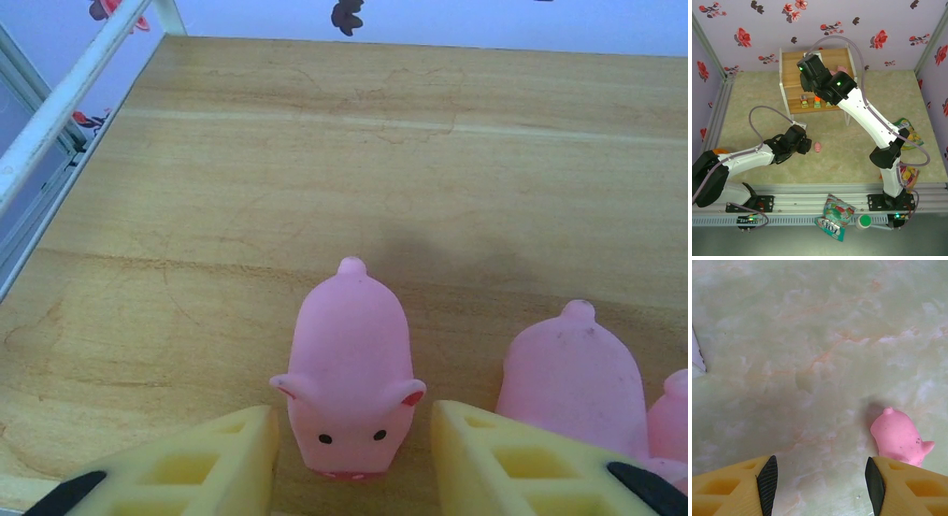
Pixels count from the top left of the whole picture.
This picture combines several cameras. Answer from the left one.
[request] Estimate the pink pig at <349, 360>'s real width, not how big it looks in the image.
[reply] About 1.2 in.
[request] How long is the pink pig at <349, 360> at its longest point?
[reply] around 1.8 in
